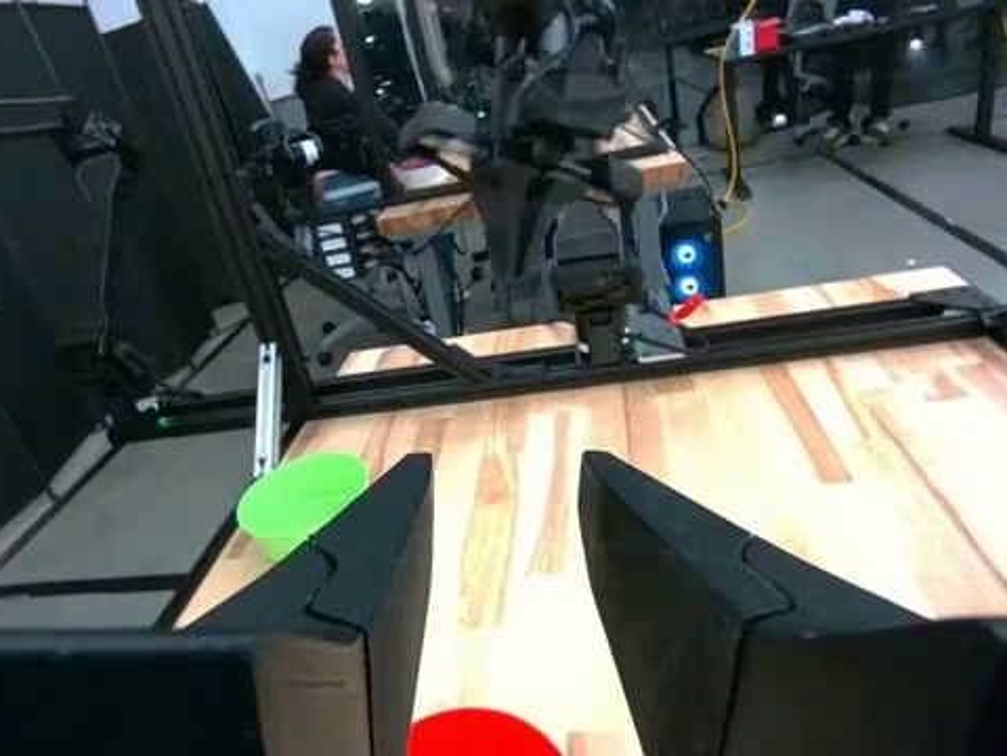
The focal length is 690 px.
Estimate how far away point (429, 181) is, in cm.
207.3
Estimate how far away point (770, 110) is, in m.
4.815
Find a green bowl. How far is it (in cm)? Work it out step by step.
Position in the image: (301, 494)
Endpoints: (250, 535), (350, 455)
Size in the image = √((350 - 250)² + (535 - 455)²) = 128 px
Physical size ≈ 11.4 cm
Distance from the camera = focal length × physical size / size in the image = 690 × 11.4 / 128 = 61.5 cm
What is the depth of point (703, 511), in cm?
8.4
